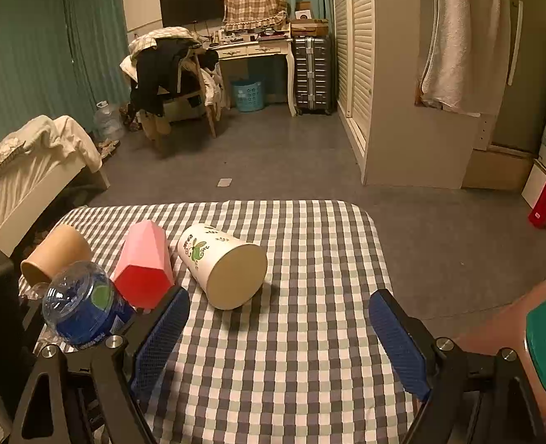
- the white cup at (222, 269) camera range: 0.22 m
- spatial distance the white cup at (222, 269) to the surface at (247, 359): 0.09 m
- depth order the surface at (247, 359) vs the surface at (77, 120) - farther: The surface at (77, 120)
